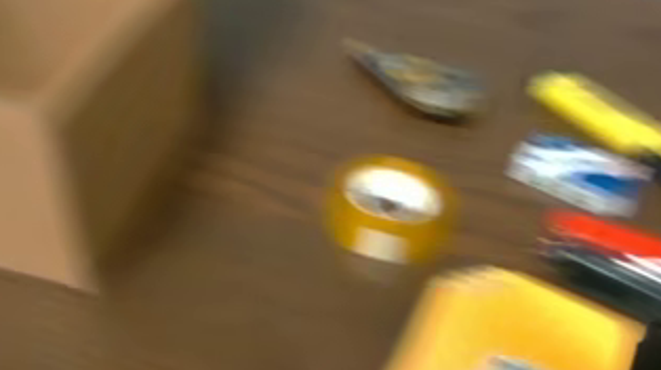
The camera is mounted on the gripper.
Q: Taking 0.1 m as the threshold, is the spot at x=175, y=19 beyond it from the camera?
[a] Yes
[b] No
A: [a]
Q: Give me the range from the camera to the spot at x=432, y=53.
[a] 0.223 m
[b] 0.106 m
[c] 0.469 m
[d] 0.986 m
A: [c]
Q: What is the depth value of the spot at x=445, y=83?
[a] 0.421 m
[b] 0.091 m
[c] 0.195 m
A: [a]
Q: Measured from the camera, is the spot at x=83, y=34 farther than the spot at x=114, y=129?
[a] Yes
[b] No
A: [a]
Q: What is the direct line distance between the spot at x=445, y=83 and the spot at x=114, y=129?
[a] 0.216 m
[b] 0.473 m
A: [a]
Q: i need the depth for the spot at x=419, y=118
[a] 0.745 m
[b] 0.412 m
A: [b]
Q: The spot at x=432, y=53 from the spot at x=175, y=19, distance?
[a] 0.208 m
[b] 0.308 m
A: [a]
